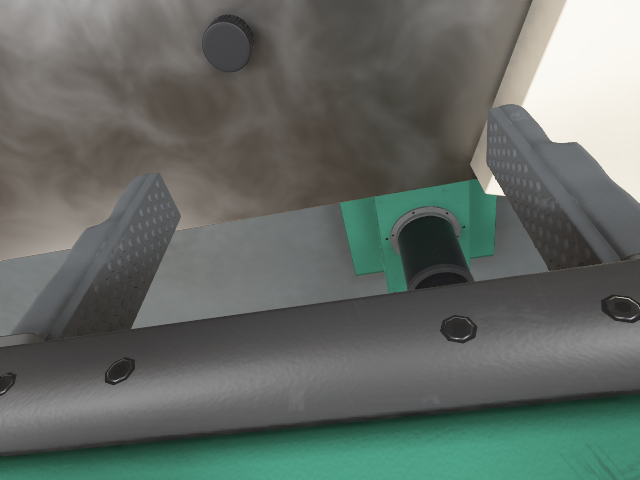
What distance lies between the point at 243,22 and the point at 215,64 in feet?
0.108

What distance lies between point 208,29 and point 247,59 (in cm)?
2.9

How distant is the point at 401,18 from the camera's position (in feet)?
0.951

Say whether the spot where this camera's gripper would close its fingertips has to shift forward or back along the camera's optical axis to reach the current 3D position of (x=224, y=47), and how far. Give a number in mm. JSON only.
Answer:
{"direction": "forward", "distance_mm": 133}

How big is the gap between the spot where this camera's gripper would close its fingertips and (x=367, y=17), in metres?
0.188

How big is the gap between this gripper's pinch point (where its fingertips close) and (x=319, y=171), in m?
0.215

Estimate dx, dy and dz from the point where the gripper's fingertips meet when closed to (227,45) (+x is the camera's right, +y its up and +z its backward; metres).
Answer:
(-0.060, 0.101, -0.132)

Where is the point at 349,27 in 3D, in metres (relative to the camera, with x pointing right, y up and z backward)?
(0.020, 0.143, -0.294)

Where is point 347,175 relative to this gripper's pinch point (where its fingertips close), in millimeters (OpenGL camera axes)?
(23, 29, -215)

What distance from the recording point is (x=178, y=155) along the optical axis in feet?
1.166

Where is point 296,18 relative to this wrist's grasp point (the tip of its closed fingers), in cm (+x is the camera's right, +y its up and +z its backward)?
(-1.6, 12.3, -14.0)

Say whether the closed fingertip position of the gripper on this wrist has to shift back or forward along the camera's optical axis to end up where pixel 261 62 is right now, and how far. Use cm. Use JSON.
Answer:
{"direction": "forward", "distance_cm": 15.8}

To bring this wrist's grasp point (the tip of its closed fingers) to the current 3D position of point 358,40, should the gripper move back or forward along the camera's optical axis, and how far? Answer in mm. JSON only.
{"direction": "forward", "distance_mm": 148}

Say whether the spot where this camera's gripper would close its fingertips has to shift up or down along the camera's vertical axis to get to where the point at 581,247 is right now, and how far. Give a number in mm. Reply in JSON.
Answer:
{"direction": "down", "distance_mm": 27}

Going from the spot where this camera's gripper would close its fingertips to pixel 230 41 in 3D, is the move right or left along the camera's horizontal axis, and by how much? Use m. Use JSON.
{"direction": "left", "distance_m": 0.058}

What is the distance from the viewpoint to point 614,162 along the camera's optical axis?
306 millimetres

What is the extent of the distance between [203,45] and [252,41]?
3.2 cm

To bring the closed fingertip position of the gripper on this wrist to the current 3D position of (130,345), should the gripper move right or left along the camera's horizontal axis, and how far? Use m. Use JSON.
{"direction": "left", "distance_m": 0.031}

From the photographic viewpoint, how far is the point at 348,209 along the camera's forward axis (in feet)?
4.343

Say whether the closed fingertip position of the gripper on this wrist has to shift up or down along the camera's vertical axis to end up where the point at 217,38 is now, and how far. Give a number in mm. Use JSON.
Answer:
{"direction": "up", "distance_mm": 104}
